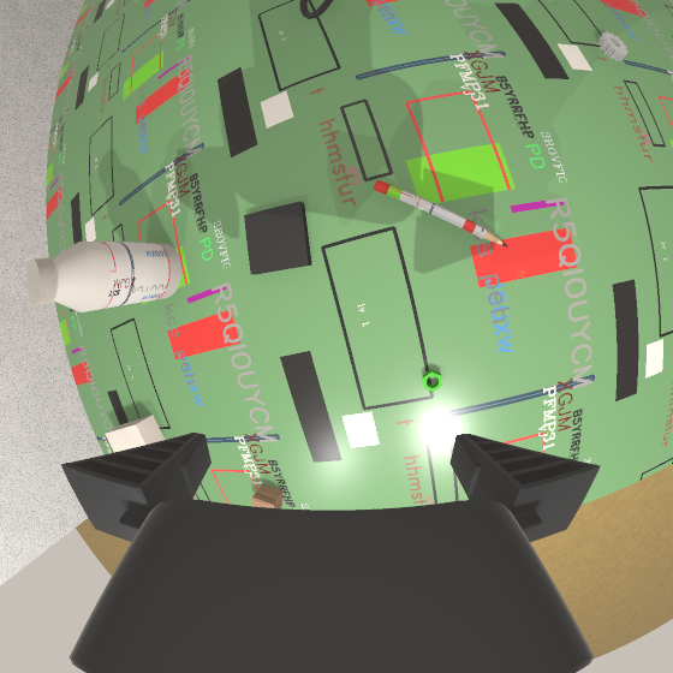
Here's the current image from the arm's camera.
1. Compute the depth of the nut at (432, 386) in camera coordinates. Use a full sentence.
The depth at the nut at (432, 386) is 8.1 inches.
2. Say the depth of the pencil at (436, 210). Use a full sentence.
The camera is separated from the pencil at (436, 210) by 7.0 inches.
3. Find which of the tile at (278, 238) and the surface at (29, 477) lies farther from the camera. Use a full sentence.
Comparing the tile at (278, 238) with the surface at (29, 477), the object at greater depth is the surface at (29, 477).
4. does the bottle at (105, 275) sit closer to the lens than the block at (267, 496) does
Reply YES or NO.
YES
